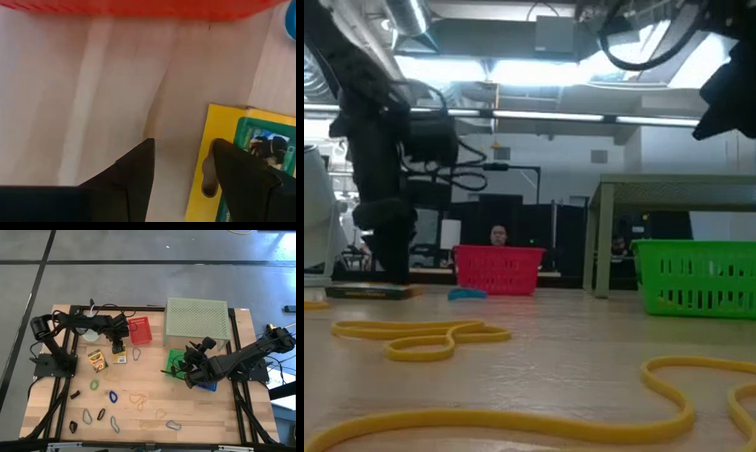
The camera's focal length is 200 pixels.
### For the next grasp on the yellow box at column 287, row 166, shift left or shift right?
Right

